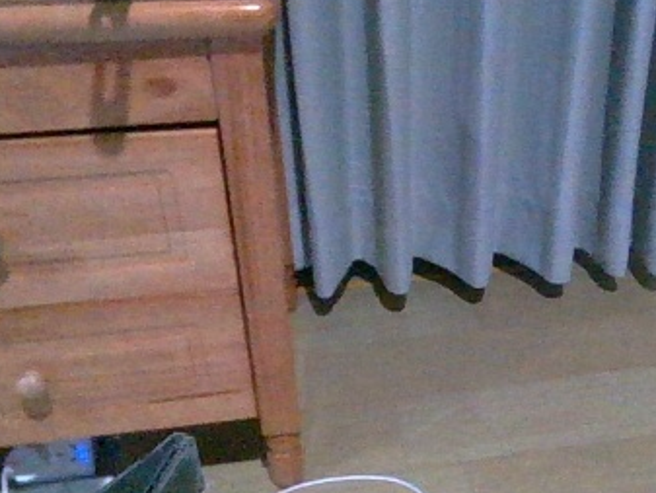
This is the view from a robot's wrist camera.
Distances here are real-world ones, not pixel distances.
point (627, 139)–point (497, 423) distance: 0.399m.
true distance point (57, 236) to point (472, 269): 0.556m.
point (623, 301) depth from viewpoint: 1.129m.
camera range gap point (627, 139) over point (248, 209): 0.281m.
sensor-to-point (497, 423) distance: 0.938m.
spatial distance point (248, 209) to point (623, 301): 0.695m.
